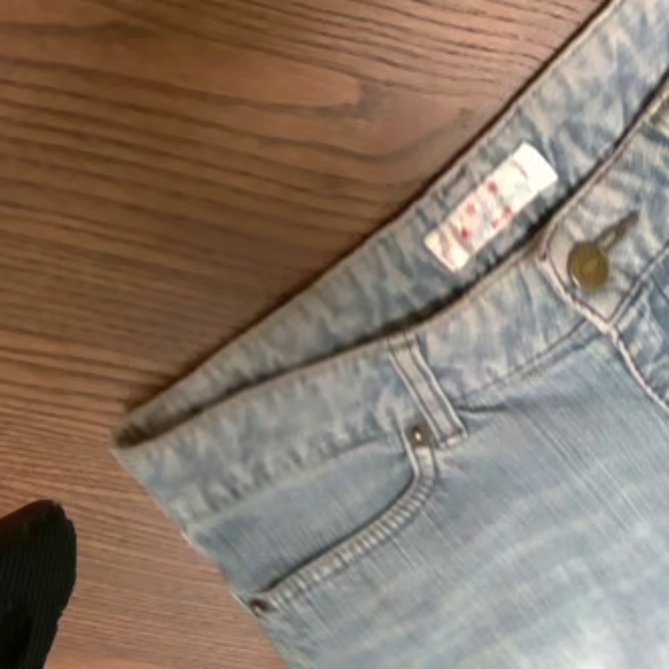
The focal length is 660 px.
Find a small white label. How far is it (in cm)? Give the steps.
Pixel: (522, 174)
Opposite edges: (438, 255), (543, 158)
Apparent size = √((543 - 438)² + (255 - 158)²) = 143 px
Actual size ≈ 5.2 cm
Depth = focal length × actual size / apparent size = 660 × 5.2 / 143 = 24.0 cm
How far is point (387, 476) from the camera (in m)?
0.28
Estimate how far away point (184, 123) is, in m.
0.23
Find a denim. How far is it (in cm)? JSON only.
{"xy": [448, 460], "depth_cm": 27.9}
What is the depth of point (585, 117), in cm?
23.3
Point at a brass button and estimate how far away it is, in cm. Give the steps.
Pixel: (585, 262)
Opposite edges: (587, 242), (587, 293)
Apparent size = 293 - 242 = 51 px
Actual size ≈ 2.0 cm
Depth = focal length × actual size / apparent size = 660 × 2.0 / 51 = 25.9 cm
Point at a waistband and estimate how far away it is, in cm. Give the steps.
Pixel: (397, 337)
Opposite edges: (466, 154), (612, 319)
Apparent size = √((612 - 466)² + (319 - 154)²) = 220 px
Actual size ≈ 8.8 cm
Depth = focal length × actual size / apparent size = 660 × 8.8 / 220 = 26.4 cm
